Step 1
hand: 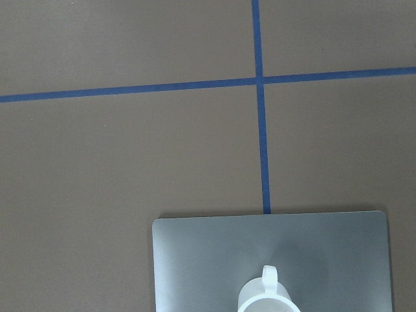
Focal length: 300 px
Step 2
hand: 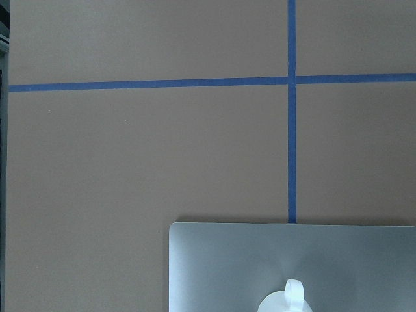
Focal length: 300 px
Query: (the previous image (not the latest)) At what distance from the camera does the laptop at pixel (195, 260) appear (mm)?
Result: 402
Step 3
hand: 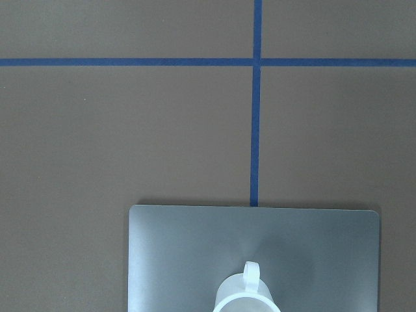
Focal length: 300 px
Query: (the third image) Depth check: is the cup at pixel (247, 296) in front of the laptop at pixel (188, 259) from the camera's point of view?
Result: Yep
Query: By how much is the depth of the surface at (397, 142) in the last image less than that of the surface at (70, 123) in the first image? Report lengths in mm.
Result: 67
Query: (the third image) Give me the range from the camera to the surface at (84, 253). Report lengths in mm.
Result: 392
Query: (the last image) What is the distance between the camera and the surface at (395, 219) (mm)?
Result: 368
